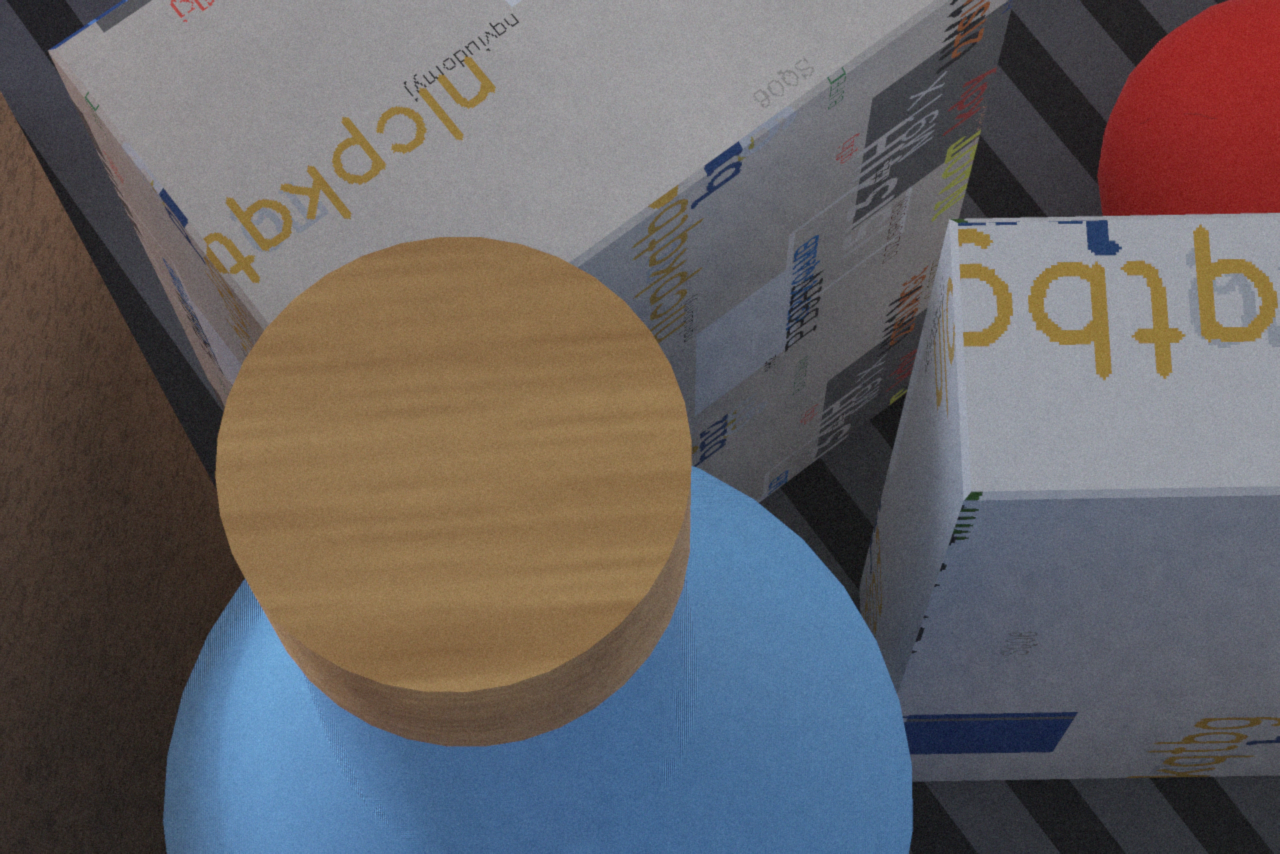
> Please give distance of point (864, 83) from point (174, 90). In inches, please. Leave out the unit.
3
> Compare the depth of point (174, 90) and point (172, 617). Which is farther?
point (172, 617)
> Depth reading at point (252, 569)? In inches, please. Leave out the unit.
7
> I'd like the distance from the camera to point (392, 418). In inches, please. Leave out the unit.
7
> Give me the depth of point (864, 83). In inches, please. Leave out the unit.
13
